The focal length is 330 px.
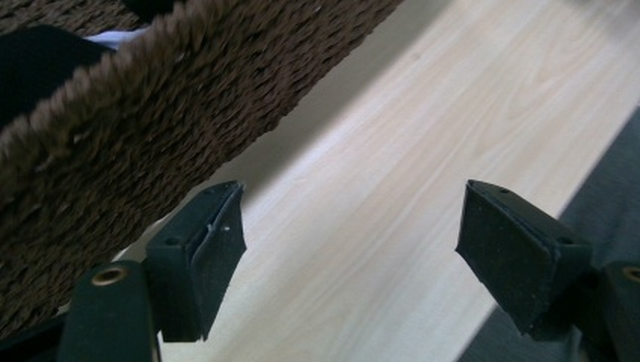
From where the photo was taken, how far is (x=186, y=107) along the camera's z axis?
119mm

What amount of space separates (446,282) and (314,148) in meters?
0.121

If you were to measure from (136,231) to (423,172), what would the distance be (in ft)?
0.576

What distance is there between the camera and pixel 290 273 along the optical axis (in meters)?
0.197

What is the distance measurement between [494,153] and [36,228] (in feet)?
0.827

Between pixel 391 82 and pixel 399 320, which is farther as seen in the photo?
pixel 391 82

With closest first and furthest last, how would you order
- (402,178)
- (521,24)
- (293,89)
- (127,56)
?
(127,56) → (293,89) → (402,178) → (521,24)

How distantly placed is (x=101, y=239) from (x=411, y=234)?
17.0 cm

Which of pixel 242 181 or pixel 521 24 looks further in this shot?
pixel 521 24

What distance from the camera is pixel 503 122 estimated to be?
0.238 m

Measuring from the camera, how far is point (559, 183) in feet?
0.768

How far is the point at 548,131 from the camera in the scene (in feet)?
0.794

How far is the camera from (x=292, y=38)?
5.69 inches

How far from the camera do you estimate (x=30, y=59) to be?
0.531ft

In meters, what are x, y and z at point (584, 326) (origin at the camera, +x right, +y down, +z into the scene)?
(0.053, 0.029, 0.065)

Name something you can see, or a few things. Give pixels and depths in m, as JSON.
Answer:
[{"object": "basket", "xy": [150, 113], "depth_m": 0.104}]

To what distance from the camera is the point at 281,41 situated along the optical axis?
5.45 inches

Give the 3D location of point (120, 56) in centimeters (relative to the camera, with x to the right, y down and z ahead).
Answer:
(-5.2, -3.2, 8.4)
